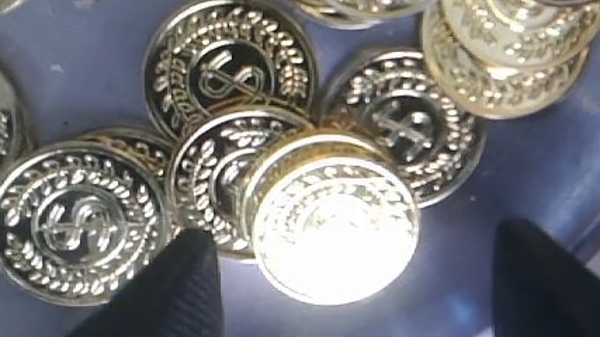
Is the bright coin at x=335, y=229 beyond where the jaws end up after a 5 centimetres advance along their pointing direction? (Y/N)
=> N.
